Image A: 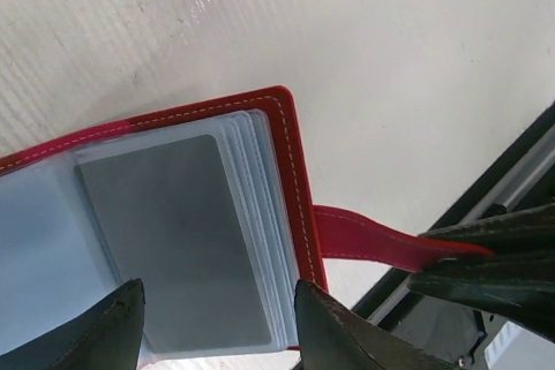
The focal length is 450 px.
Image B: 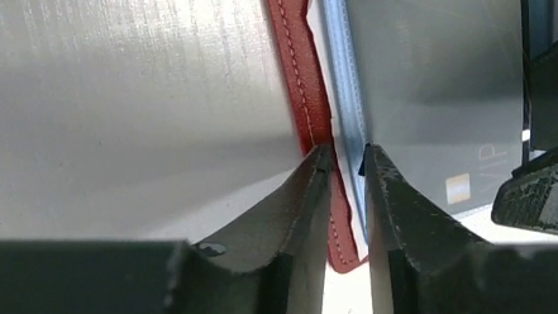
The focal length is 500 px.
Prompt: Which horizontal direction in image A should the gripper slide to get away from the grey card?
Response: right

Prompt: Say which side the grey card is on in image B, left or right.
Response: right

